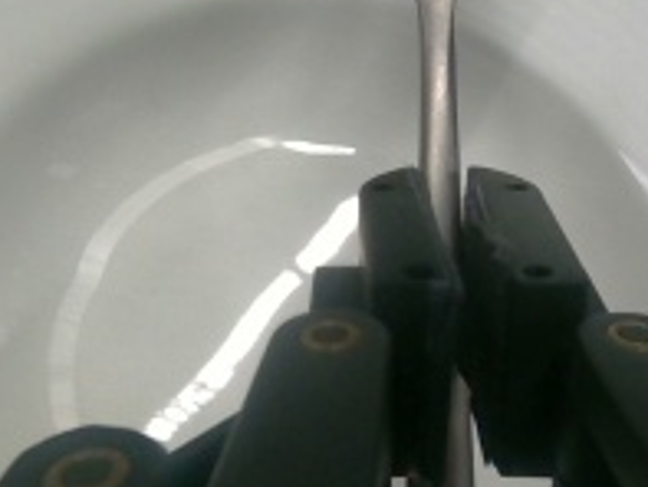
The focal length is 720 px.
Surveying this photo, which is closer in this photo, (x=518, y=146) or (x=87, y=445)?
(x=87, y=445)

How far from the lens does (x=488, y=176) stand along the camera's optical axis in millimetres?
109

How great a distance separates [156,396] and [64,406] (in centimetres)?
1.8

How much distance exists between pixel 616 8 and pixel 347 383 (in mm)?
109

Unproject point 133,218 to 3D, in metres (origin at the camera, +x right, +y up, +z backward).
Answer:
(-0.040, 0.005, -0.158)

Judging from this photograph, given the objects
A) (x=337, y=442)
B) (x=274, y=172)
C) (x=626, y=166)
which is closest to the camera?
(x=337, y=442)

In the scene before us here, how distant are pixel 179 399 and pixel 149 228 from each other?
3.7 centimetres

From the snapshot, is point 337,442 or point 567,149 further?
point 567,149

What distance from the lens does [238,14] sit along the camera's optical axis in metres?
0.150

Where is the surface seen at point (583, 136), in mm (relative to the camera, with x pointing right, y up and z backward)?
(53, 22, -144)

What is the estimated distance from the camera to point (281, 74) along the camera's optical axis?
15.7 cm

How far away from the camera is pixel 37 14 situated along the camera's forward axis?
0.144 metres

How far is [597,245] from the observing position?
0.147 meters

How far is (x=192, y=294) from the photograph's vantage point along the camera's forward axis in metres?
0.156

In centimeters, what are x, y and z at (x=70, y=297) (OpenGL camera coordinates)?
(-5.2, -1.2, -15.4)

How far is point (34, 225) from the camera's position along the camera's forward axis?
0.497 ft

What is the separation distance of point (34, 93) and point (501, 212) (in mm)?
96

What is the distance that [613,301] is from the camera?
0.145m

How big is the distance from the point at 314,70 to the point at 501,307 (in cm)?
8.9

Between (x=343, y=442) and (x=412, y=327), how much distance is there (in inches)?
0.95

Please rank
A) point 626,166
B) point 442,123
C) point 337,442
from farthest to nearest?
point 626,166
point 442,123
point 337,442

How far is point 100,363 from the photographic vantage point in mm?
153

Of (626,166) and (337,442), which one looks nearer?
(337,442)
